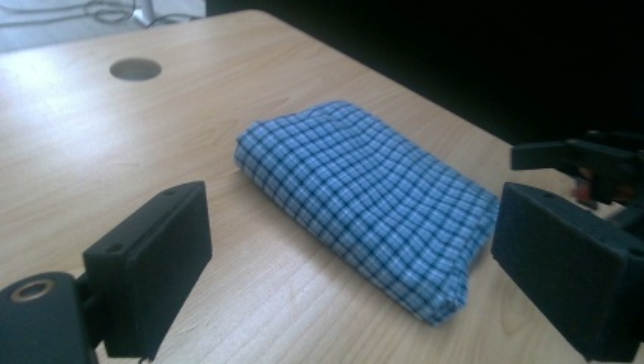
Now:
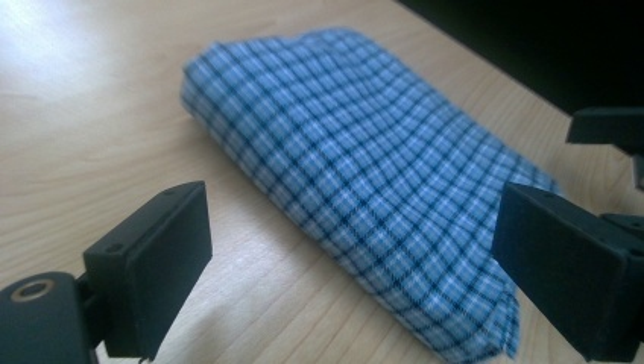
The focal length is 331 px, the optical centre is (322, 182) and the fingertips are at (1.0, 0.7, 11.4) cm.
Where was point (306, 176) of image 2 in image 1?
[320, 202]
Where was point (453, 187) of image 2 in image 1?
[420, 204]
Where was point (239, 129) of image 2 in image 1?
[275, 175]
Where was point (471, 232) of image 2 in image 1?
[432, 232]
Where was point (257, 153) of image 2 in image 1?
[287, 190]
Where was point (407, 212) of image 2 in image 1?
[387, 220]
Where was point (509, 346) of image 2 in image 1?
[459, 301]
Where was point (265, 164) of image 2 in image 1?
[293, 196]
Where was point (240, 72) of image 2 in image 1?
[274, 139]
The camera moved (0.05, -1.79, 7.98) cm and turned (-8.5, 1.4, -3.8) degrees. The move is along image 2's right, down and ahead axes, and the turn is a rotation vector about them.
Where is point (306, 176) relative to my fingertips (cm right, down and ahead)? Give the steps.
In image 1: (320, 202)
Lens distortion: small
Without the rotation = (320, 202) rotated by (8.5, -1.4, 3.8) degrees = (312, 152)
Disparity in y = 152 − 176 = -24 px
Pixels from centre = 152 − 182 = -30 px
Depth = (focal length × move down − pixels from centre × move ahead) ÷ disparity = (331 × (-1.79) − (-30) × 7.98) ÷ (-24) = (-592.49 − (-239.4)) ÷ (-24) = -353.09 ÷ (-24) = 14.7 cm
Right of the camera = (x − centre x) × depth ÷ focal length = (306 − 322) × 14.7 ÷ 331 = -0.7 cm
Down from the camera = (y − centre y) × depth ÷ focal length = (176 − 182) × 14.7 ÷ 331 = -0.3 cm
From the fingertips = (right, down, depth) − fingertips = (-0.7, -0.3, 14.7) − (1.0, 0.7, 11.4) = (-1.7, -1.0, 3.3) cm
If I closed now, would that point be between the fingertips? no
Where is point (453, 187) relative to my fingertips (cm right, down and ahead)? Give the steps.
In image 1: (420, 204)
Lens distortion: small
Without the rotation = (420, 204) rotated by (8.5, -1.4, 3.8) degrees = (411, 161)
Disparity in x = 411 − 453 = -42 px
Pixels from centre = 411 − 322 = 89 px
Depth = (focal length × move right − pixels from centre × move ahead) ÷ disparity = (331 × 0.05 − 89 × 7.98) ÷ (-42) = (16.55 − 710.22) ÷ (-42) = -693.67 ÷ (-42) = 16.5 cm
Right of the camera = (x − centre x) × depth ÷ focal length = (453 − 322) × 16.5 ÷ 331 = 6.5 cm
Down from the camera = (y − centre y) × depth ÷ focal length = (187 − 182) × 16.5 ÷ 331 = 0.2 cm
From the fingertips = (right, down, depth) − fingertips = (6.5, 0.2, 16.5) − (1.0, 0.7, 11.4) = (5.5, -0.5, 5.1) cm
If I closed now, would that point be between the fingertips? no
